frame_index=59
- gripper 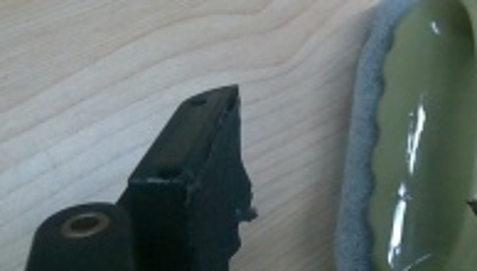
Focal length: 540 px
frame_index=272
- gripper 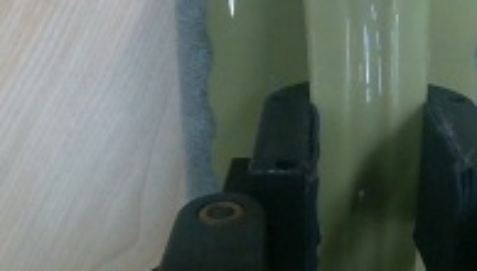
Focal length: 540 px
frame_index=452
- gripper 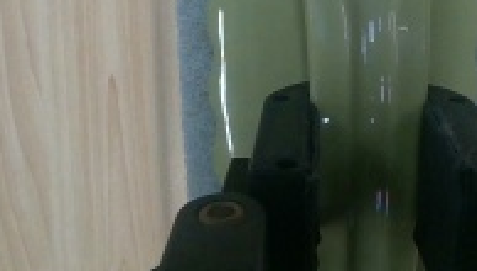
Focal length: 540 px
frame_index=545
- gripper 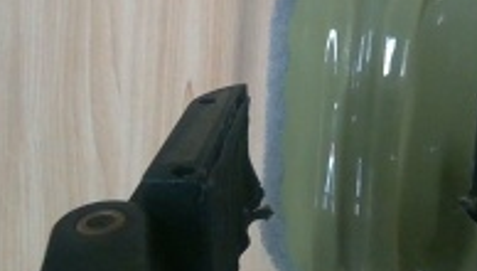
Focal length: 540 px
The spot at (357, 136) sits 5 inches from the camera.
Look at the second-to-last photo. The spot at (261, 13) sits 4 inches from the camera.
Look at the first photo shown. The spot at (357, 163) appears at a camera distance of 7 inches.
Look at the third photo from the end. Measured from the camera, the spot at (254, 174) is 3 inches away.
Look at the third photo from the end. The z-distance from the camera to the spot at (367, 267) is 4 inches.
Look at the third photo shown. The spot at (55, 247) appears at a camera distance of 12 inches.
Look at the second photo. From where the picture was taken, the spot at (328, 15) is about 4 inches away.
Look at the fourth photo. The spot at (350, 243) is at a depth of 5 inches.
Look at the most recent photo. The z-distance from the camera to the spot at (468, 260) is 5 inches.
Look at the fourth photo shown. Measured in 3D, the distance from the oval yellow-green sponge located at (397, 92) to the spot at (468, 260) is 2 inches.
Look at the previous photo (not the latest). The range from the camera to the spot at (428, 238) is 3 inches.
